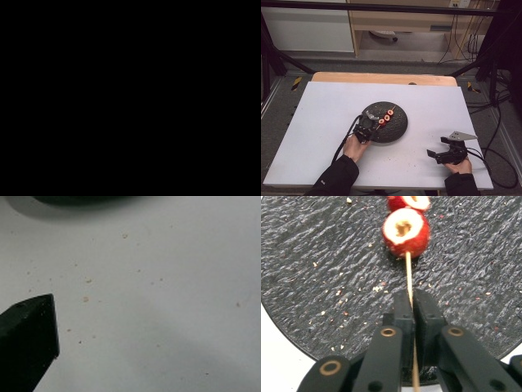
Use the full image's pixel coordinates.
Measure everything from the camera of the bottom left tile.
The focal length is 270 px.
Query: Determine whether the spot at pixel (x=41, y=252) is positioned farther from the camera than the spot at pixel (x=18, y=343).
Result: Yep.
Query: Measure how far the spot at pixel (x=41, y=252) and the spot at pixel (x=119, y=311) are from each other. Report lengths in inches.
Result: 3 in.
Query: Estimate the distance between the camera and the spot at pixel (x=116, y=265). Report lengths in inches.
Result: 7 in.
